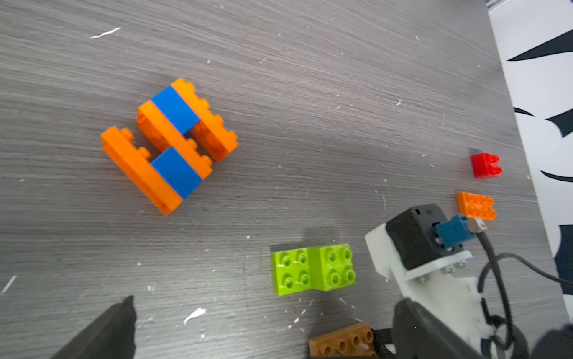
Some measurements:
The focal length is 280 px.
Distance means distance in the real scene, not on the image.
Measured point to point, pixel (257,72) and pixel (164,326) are 0.220 m apart.
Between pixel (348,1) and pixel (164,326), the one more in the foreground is pixel (164,326).
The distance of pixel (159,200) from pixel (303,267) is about 0.130 m.
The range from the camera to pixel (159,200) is 0.185 m.
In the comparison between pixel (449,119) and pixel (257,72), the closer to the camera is pixel (257,72).
